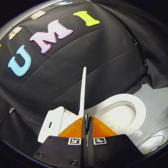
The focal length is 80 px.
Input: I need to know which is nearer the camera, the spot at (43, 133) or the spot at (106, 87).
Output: The spot at (43, 133).
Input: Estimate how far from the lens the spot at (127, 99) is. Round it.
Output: Around 44 cm.
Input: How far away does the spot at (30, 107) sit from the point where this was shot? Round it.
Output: Around 76 cm.
